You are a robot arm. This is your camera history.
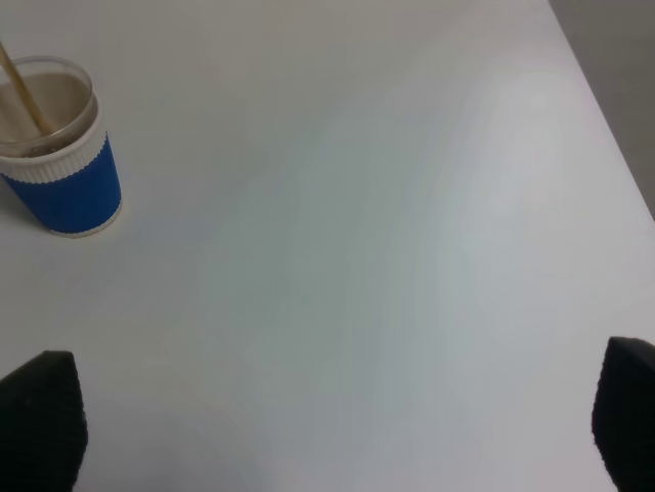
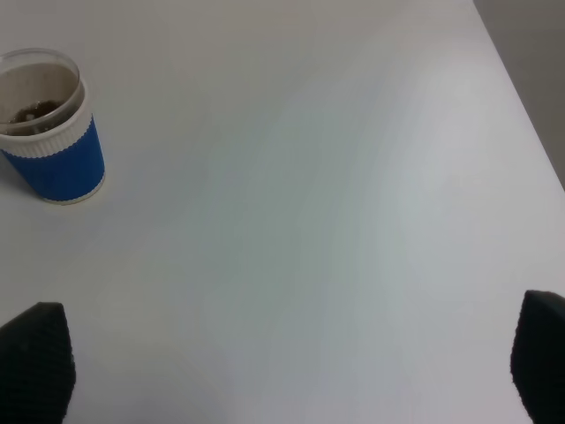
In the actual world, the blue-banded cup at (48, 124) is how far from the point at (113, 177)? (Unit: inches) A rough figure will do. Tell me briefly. 4 in or so.
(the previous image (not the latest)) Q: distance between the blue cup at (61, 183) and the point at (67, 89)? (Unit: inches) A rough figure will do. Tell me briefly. ~2 in
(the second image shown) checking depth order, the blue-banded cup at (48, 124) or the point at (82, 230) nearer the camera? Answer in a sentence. The blue-banded cup at (48, 124) sits closer.
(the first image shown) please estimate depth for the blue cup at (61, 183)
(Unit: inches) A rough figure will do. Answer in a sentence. It's roughly 14 in from the lens.
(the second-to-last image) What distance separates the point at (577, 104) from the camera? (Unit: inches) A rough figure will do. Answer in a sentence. The depth is 20 in.
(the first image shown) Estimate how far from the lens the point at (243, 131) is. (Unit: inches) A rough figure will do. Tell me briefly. Approximately 19 in.
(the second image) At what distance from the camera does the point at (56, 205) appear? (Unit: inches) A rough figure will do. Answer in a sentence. The camera is 16 in from the point at (56, 205).
